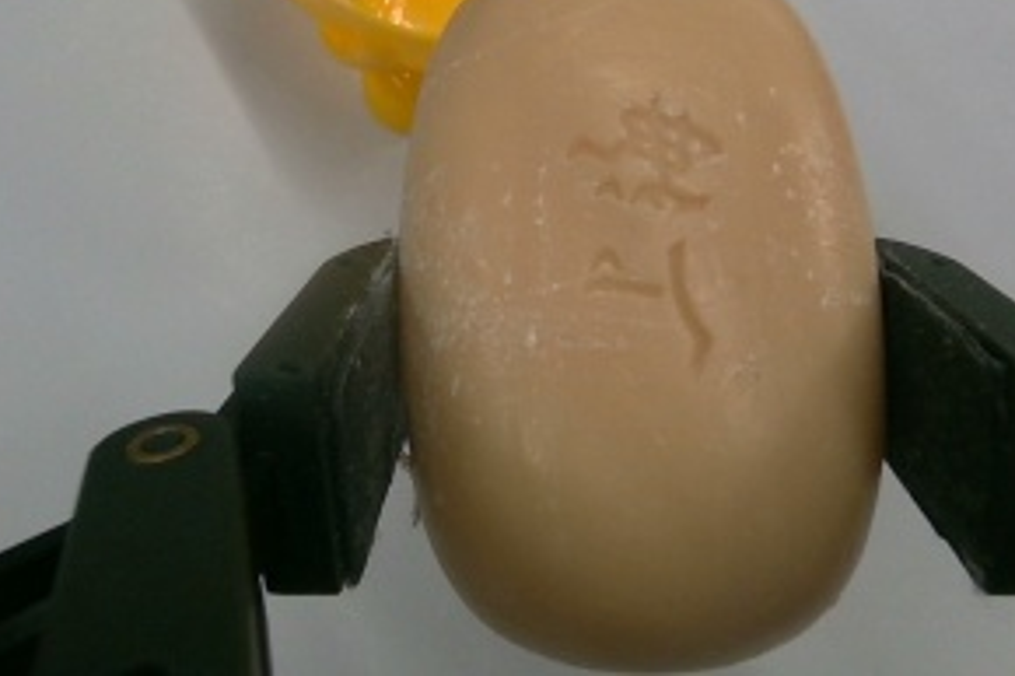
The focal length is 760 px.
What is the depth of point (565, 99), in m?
0.087
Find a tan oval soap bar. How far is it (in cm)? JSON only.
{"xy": [642, 341], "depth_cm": 7.9}
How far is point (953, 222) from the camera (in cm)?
19.9
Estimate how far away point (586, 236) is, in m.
0.082
